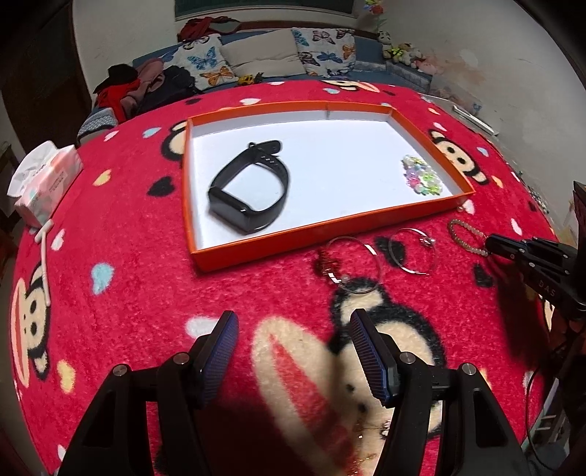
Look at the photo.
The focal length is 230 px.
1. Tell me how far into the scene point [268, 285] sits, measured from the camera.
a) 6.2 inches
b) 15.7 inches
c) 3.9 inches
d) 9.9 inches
a)
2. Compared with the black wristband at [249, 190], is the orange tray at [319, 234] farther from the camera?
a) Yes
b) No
b)
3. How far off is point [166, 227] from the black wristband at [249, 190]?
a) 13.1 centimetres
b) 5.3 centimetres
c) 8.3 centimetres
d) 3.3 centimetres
c)
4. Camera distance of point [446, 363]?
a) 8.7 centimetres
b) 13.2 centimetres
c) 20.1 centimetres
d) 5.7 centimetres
b)
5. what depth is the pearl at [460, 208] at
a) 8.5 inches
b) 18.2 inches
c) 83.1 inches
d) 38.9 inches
a)
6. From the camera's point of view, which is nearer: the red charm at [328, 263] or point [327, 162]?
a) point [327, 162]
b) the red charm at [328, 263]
b)
